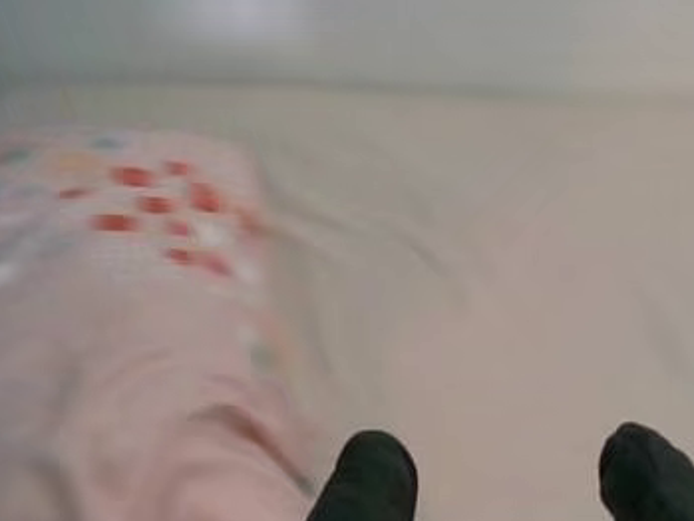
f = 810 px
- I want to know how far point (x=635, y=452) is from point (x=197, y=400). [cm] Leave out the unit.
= 43.6
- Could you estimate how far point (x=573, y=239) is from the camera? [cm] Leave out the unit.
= 95.4
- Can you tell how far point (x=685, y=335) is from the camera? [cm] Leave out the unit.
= 82.5
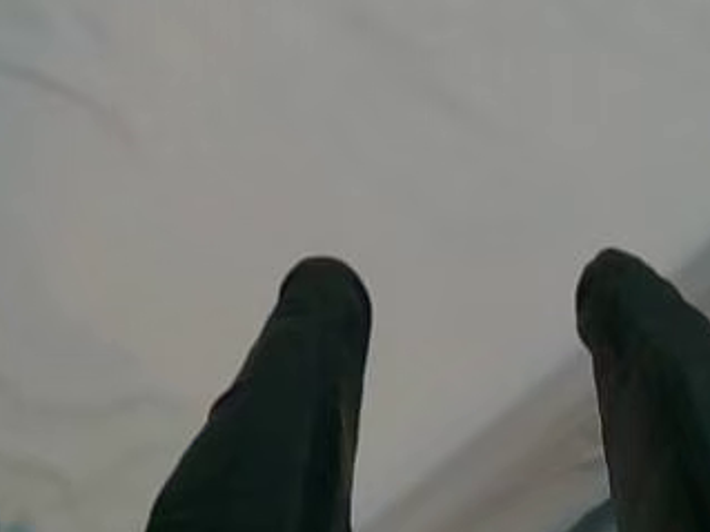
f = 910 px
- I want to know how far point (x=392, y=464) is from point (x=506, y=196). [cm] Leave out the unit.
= 20.5
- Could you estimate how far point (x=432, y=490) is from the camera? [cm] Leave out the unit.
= 50.3
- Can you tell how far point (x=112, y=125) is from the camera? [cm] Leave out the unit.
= 63.8
